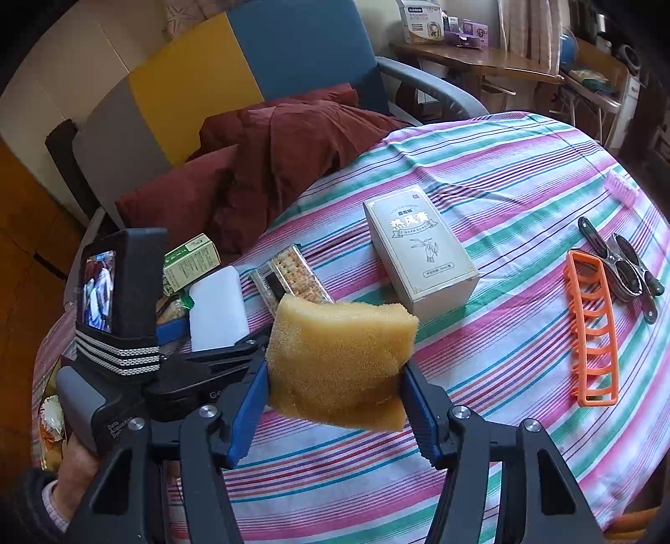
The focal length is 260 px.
Report the depth value at the spot at pixel <313, 275>. I need it in cm. Roughly is fine. Return JSON.

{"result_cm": 23}

Give the depth of the spot at pixel <343, 292> relative to the camera. I need it in cm. Roughly is fine. Return JSON.

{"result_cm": 23}

Could you estimate how much farther the spot at pixel <390, 486> is from the camera than the spot at pixel <363, 352> (cm)? Roughly is fine. Return JSON.

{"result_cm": 4}

